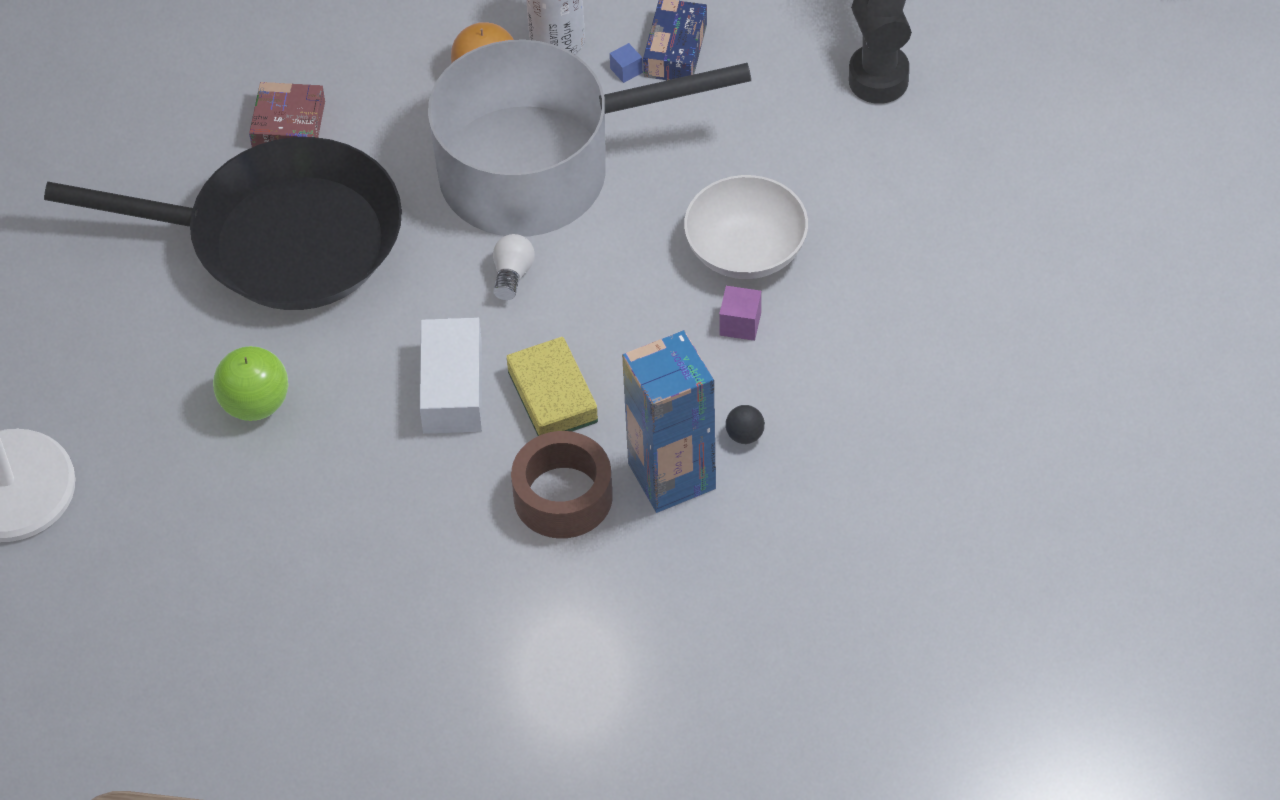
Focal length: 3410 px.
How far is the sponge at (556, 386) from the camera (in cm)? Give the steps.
Physical size ~ 7.2 cm
Edge pixels: (522, 402), (581, 375)
Size in pixels = sqrt((581 - 522)**2 + (402 - 375)**2) = 65 px
Depth = focal length * physical size / size in pixels = 3410 * 7.2 / 65 = 377.7 cm
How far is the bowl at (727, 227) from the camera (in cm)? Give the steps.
Physical size ~ 13.9 cm
Edge pixels: (684, 227), (807, 227)
Size in pixels = 807 - 684 = 123 px
Depth = focal length * physical size / size in pixels = 3410 * 13.9 / 123 = 385.4 cm
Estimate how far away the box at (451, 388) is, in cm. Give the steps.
Physical size ~ 12.9 cm
Edge pixels: (451, 319), (451, 432)
Size in pixels = 432 - 319 = 113 px
Depth = focal length * physical size / size in pixels = 3410 * 12.9 / 113 = 389.3 cm
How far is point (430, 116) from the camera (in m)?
3.844
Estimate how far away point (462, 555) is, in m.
3.639
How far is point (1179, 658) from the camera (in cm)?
354.1
